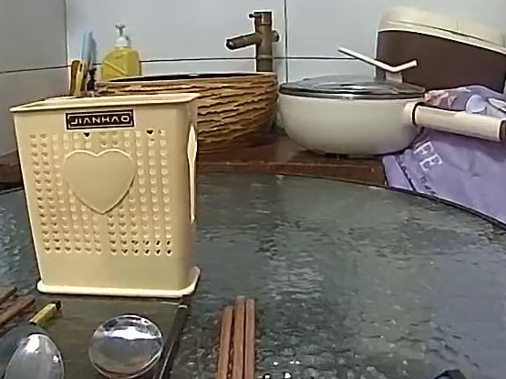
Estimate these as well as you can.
1. If you crop this photo a little at a time from the top edge, which of the metal spoon at column 36, row 371 or the cream utensil caddy at column 106, row 165 gets cut off first?
a. the cream utensil caddy b. the metal spoon
a.
2. A curtain is lowered over the photo from its top edge. Which of the cream utensil caddy at column 106, row 165 or the metal spoon at column 36, row 371 gets covered first?
a. the metal spoon b. the cream utensil caddy
b.
3. Sliding the metal spoon at column 36, row 371 straight sideways out of the frame, which way is the shorter trip, left or right?
a. left b. right
a.
